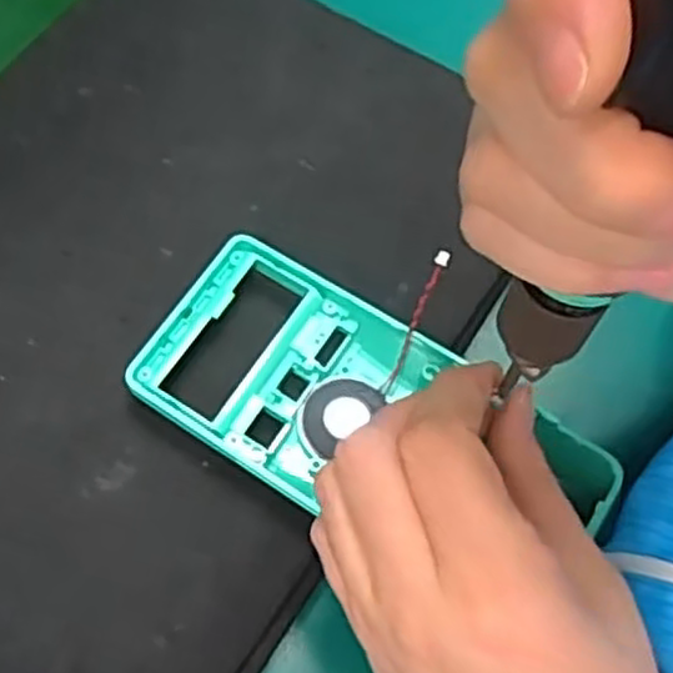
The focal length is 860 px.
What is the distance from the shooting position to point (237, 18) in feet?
1.399

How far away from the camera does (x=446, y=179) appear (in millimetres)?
396

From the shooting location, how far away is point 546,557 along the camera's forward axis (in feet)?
0.730

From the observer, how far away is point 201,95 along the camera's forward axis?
0.408m

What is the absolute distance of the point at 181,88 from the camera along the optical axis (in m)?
0.408

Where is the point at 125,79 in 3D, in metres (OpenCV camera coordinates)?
(-0.102, -0.124, 0.404)

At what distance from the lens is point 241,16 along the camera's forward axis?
1.399ft

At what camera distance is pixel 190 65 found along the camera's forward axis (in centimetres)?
41.3

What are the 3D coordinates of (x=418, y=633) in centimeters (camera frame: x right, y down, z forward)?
(2.0, 7.5, 22.5)

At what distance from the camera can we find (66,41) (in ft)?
1.333

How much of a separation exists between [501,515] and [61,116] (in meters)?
0.279

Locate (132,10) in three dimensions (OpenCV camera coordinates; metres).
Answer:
(-0.102, -0.162, 0.419)

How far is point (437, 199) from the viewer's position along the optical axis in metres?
0.394
